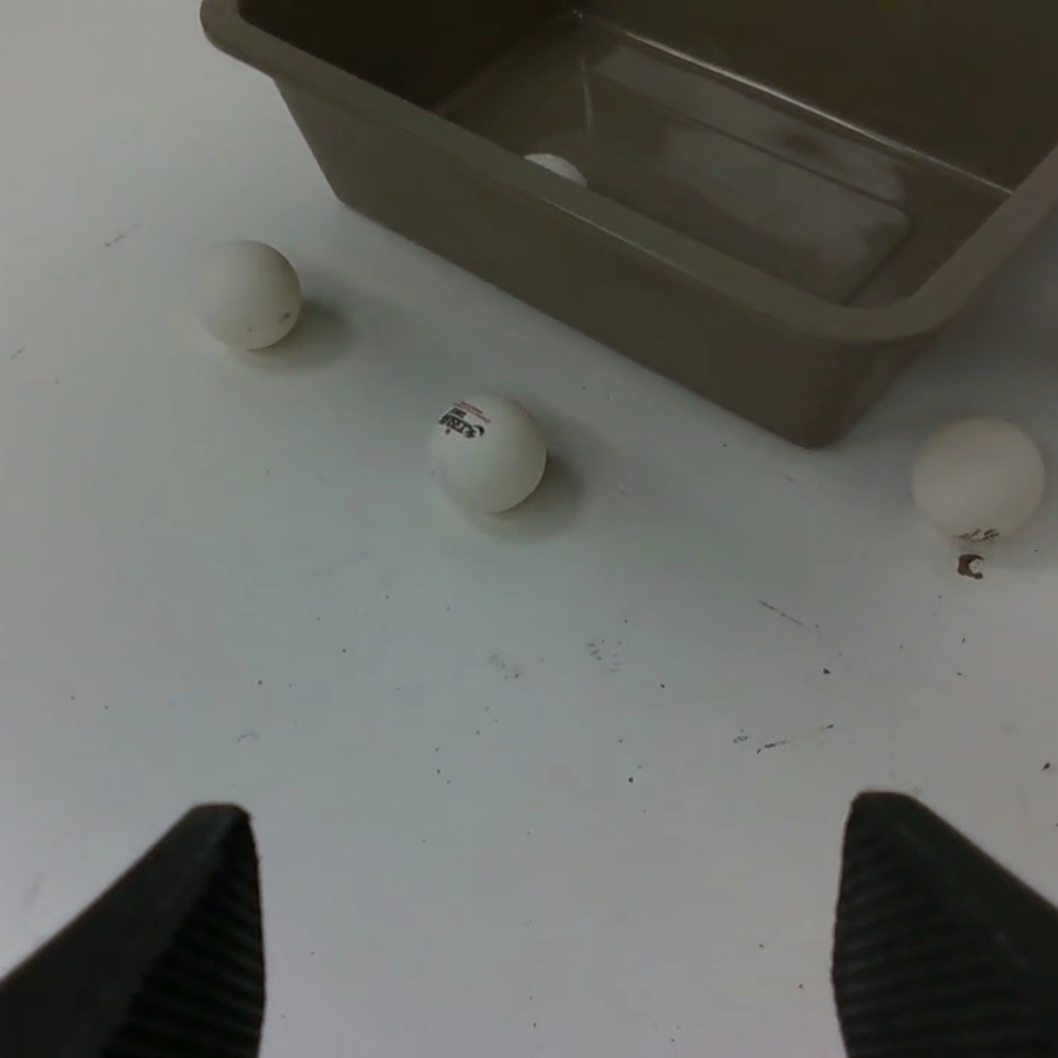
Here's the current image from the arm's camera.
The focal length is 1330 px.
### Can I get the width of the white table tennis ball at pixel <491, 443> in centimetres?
It measures about 4 cm.

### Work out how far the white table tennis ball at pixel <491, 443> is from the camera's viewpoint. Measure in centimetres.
43 cm or so.

